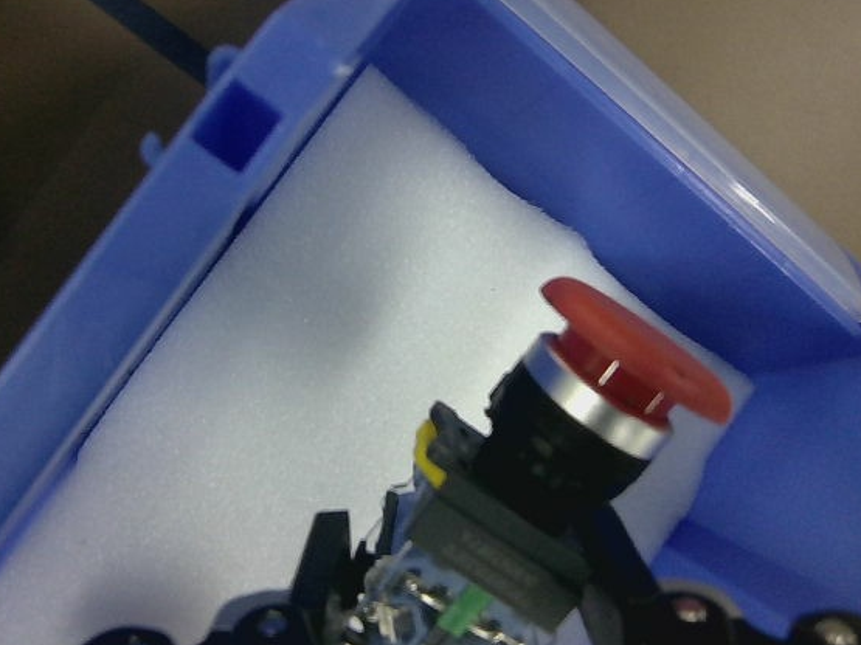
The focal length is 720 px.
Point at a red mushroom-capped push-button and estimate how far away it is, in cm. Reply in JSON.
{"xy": [625, 357], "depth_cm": 13.4}
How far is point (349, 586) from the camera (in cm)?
13.8
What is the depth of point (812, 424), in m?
0.226
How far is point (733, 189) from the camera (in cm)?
20.7
